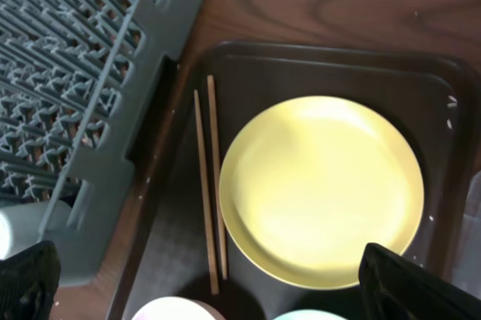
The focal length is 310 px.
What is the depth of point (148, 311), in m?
0.304
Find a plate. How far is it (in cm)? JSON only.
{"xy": [320, 183], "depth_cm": 31.1}
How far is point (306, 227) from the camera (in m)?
0.307
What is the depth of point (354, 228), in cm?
28.9
